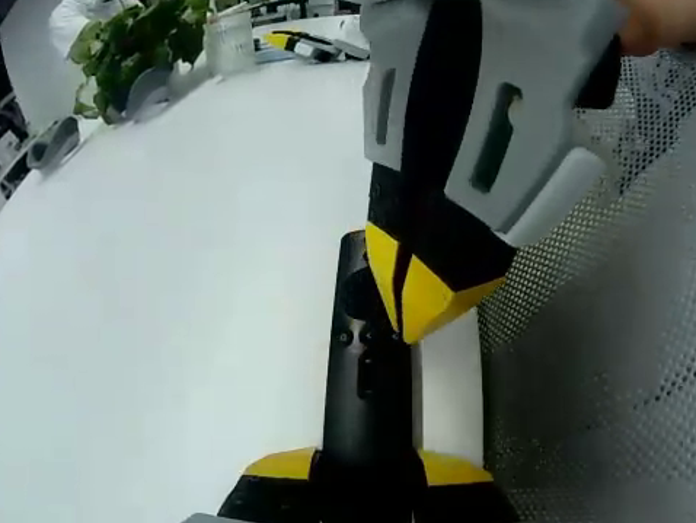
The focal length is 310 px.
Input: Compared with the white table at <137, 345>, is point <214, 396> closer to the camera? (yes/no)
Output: yes
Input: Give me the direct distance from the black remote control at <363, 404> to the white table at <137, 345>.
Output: Roughly 5.6 in.
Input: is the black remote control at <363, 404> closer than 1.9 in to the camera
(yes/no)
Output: no
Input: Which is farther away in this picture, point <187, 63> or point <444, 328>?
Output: Point <187, 63>, by depth.
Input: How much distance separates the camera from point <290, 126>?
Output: Its depth is about 11.7 in.
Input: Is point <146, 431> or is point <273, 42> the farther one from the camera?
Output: Point <273, 42>, by depth.
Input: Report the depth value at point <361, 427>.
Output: Somewhere near 4.4 in.
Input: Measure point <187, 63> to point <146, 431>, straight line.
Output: Looks like 28.7 in.
